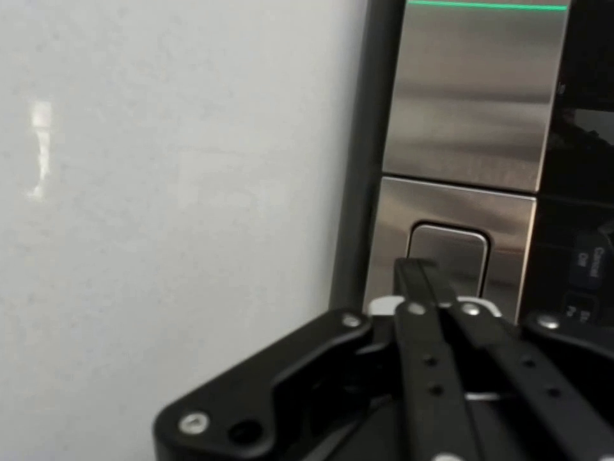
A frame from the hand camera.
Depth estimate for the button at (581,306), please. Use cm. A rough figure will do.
I'd say 18 cm.
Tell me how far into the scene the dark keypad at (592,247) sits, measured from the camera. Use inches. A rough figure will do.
About 7 in from the camera.
